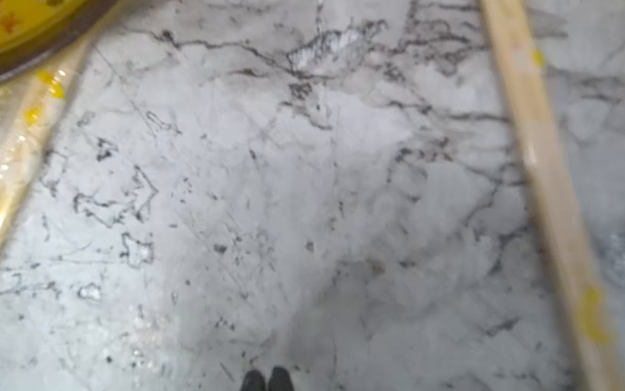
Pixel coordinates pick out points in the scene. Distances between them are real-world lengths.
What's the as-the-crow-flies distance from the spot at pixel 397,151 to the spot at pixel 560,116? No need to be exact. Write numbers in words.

Four centimetres

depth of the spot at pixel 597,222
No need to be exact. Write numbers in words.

Twelve centimetres

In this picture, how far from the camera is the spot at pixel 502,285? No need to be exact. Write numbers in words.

Twelve centimetres

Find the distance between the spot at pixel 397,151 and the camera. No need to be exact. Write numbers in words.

Eleven centimetres

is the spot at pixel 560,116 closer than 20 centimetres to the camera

Yes

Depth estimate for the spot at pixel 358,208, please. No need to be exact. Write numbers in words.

Eleven centimetres

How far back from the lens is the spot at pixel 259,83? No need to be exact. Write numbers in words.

Eleven centimetres

